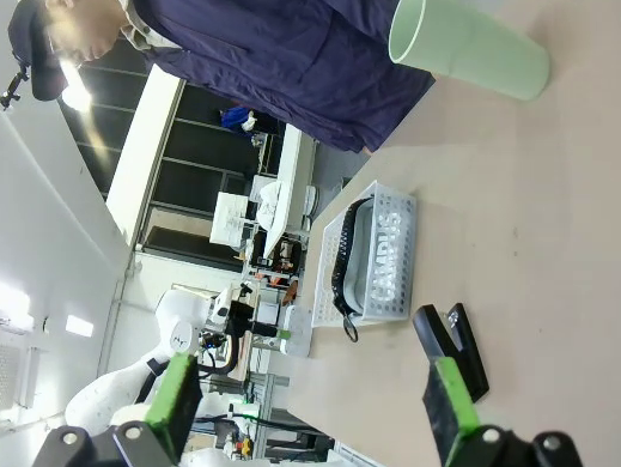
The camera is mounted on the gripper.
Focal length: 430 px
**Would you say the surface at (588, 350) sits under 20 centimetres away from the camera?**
no

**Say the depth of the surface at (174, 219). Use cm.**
650.5 centimetres

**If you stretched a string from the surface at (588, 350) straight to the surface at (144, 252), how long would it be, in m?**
6.514 metres

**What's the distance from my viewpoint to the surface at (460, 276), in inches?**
19.8 inches

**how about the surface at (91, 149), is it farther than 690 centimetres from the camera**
no

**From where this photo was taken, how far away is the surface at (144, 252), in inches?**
244.0 inches

